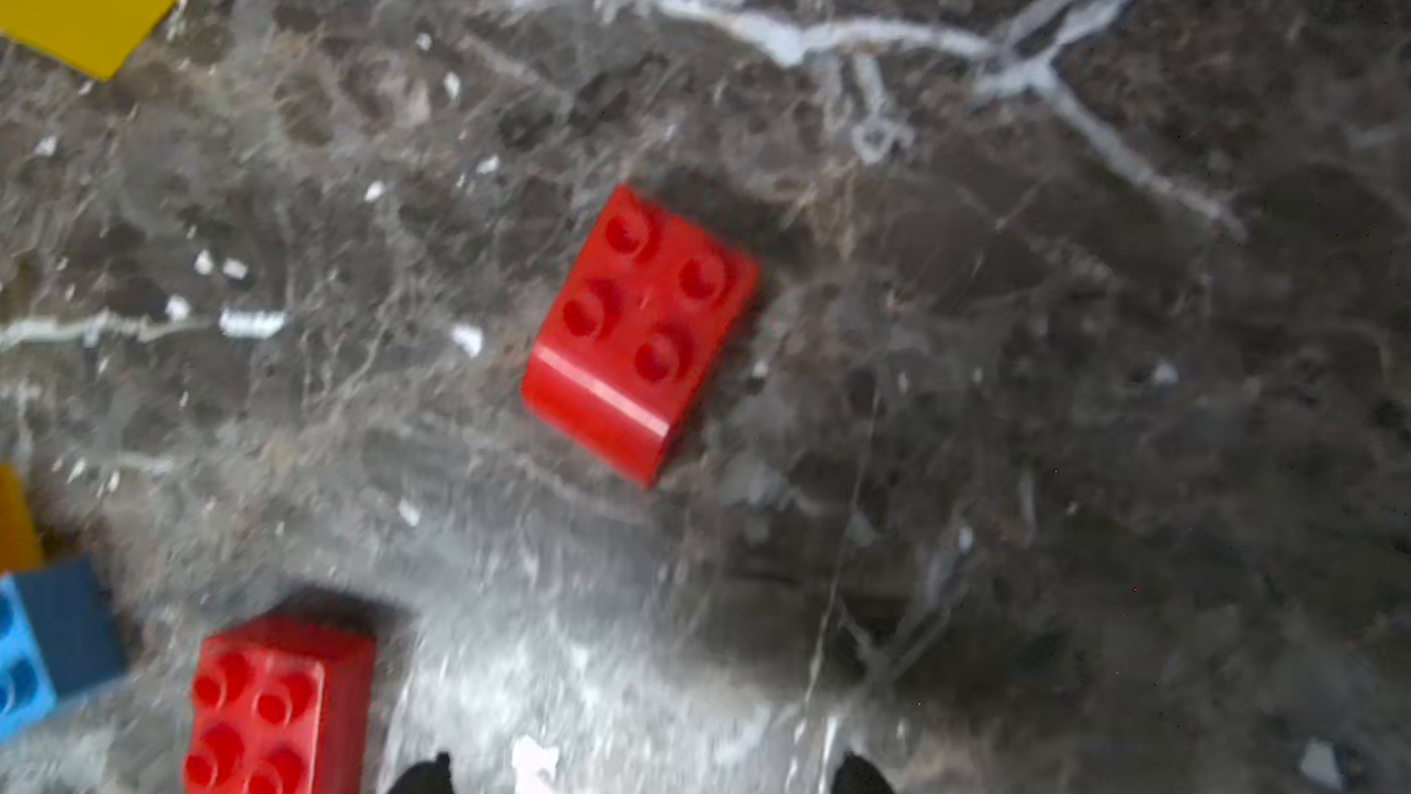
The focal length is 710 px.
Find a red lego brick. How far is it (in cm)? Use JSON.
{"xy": [653, 296], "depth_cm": 13.2}
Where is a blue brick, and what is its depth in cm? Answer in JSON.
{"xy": [23, 646], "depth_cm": 16.6}
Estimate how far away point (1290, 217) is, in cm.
12.6
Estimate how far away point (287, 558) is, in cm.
17.2
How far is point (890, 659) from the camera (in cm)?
14.1
